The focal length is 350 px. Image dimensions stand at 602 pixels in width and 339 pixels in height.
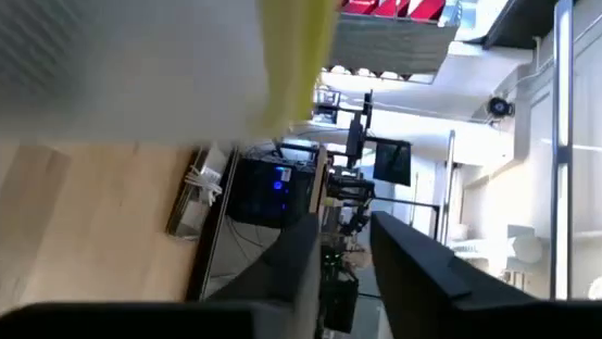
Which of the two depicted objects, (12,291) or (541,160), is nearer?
(12,291)

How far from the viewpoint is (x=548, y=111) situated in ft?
12.09

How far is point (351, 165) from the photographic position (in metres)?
3.18

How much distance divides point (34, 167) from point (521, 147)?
4715 millimetres

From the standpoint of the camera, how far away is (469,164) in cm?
493.9

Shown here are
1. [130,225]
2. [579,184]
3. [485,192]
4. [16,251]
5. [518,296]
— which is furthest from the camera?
[485,192]

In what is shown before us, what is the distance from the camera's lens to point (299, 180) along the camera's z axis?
2809mm

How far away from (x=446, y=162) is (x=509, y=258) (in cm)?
161.8

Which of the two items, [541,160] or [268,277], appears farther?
[541,160]

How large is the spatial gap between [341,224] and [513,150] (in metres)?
2.50

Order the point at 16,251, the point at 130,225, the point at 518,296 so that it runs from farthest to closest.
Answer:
the point at 130,225 > the point at 16,251 > the point at 518,296

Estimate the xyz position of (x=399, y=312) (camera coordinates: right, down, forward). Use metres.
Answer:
(0.023, 0.033, 0.080)

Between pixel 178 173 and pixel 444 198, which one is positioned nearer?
pixel 178 173

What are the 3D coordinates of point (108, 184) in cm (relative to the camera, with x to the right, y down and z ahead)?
(-17.1, 1.3, 31.8)

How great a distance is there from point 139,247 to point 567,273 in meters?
3.44

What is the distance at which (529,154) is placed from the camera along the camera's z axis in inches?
152.36

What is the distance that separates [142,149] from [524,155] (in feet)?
15.08

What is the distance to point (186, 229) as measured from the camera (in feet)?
1.48

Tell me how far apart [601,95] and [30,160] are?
3917 mm

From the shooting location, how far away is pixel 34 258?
25.6cm

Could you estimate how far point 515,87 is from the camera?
4.27 metres

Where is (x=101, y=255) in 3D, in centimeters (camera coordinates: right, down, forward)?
(-18.1, 7.9, 32.5)

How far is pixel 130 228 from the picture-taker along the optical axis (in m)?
0.36
